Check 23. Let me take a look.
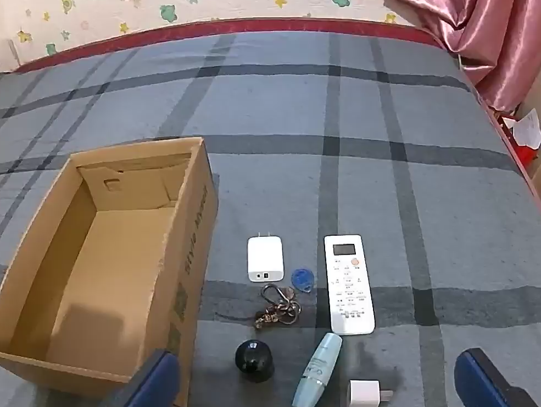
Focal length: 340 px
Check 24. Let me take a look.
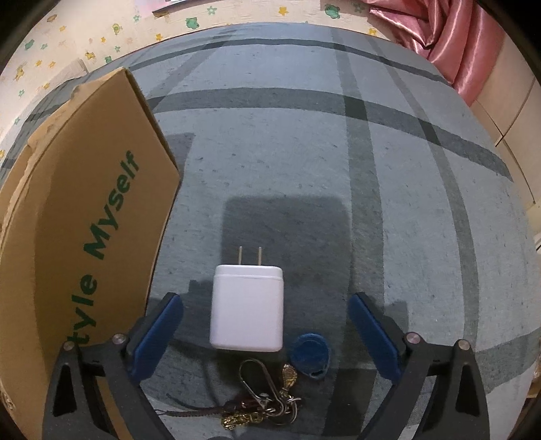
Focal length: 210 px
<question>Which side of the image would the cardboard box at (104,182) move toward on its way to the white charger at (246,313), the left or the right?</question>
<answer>Right.</answer>
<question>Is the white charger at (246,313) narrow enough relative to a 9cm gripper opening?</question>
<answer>Yes.</answer>
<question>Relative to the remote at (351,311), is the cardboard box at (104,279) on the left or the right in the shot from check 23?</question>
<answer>Left.</answer>
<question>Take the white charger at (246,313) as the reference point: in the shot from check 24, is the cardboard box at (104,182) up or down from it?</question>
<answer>Up.</answer>
